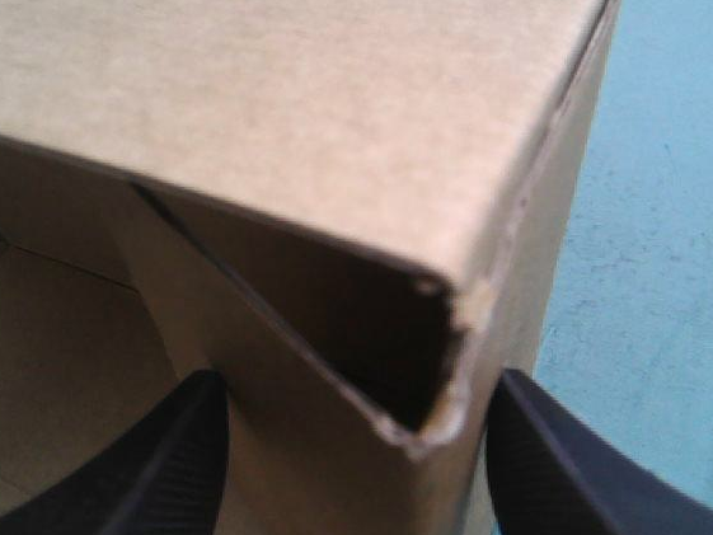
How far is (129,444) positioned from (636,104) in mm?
340

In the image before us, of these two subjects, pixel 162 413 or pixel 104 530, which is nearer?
pixel 104 530

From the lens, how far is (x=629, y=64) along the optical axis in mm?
367

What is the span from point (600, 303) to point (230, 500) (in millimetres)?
180

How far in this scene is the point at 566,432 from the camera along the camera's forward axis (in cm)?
9.5

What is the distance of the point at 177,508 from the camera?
0.303 ft

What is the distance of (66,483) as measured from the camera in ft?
0.266

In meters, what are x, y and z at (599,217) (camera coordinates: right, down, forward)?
(0.120, -0.025, 0.313)

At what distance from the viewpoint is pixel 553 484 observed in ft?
0.289

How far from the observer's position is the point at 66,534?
6.9cm

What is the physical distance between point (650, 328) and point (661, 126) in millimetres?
124

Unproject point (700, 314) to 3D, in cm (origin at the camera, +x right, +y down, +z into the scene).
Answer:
(15.0, 2.0, 27.9)

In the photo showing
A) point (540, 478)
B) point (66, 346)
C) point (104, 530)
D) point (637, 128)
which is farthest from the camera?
point (637, 128)

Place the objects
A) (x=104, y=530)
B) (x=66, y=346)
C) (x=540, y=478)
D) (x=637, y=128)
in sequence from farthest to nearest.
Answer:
(x=637, y=128), (x=66, y=346), (x=540, y=478), (x=104, y=530)

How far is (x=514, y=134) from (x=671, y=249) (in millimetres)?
250

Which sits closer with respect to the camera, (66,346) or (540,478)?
(540,478)

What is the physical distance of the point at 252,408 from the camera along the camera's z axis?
0.421 ft

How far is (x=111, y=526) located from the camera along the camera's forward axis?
7.1 cm

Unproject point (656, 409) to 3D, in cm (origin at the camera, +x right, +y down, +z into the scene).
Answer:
(12.1, 5.7, 26.0)

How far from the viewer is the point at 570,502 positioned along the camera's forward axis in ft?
0.270

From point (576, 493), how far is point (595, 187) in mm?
269

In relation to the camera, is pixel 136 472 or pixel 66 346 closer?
pixel 136 472

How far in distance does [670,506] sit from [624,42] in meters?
0.364
